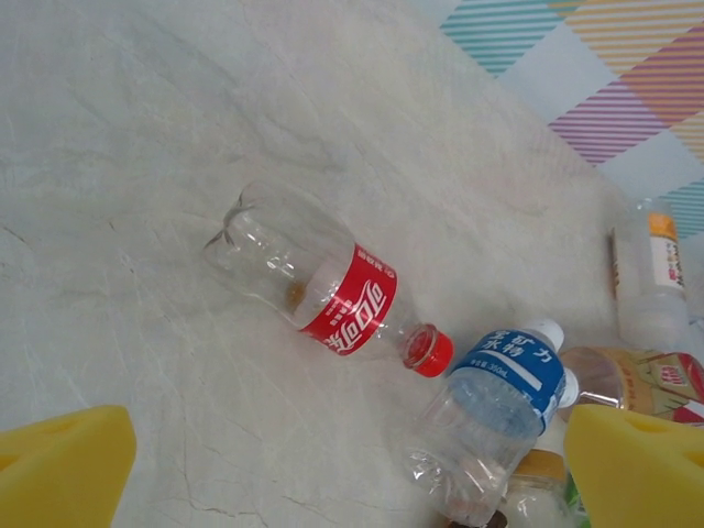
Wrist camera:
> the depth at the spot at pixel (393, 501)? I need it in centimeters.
Around 26.7 centimeters.
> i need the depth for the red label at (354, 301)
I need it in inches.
8.9 inches.
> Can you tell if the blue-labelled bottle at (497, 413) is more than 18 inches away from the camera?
no
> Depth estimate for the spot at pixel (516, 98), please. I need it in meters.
0.484 meters or so.
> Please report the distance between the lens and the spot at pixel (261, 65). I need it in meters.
About 0.320 meters from the camera.
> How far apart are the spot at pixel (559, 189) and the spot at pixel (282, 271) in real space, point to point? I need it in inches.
Close to 14.5 inches.
